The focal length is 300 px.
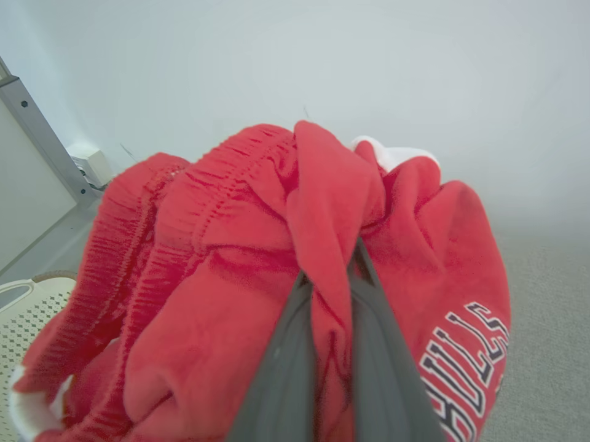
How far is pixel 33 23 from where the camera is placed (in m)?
0.584

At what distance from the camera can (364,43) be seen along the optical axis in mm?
384

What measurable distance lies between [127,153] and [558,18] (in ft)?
2.643

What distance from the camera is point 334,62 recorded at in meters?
0.416

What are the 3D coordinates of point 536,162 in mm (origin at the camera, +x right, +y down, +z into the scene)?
(337, -83, 378)

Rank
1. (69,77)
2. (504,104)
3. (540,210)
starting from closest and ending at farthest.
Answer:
(504,104), (540,210), (69,77)

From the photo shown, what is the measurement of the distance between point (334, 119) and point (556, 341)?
15.56 inches

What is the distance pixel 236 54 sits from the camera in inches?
18.37

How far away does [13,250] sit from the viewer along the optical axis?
0.669 meters

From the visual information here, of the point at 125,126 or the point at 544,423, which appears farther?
the point at 125,126

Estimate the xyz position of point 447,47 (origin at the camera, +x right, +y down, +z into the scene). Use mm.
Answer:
(185, -212, 346)

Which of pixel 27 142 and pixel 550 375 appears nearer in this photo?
pixel 550 375

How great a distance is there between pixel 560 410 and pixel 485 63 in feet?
1.208

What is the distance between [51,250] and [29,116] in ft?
0.952

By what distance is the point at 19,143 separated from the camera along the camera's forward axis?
643 mm

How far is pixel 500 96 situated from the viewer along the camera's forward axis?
35.1cm

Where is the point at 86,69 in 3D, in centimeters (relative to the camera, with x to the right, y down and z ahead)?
(-39.4, -28.9, 60.9)

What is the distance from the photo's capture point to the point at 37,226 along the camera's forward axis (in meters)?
0.707

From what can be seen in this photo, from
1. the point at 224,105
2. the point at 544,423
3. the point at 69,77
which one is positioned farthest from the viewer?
the point at 69,77

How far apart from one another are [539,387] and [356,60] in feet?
1.358

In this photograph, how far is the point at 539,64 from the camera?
0.314 m

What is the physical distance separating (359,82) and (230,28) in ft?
0.663

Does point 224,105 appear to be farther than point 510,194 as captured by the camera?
Yes
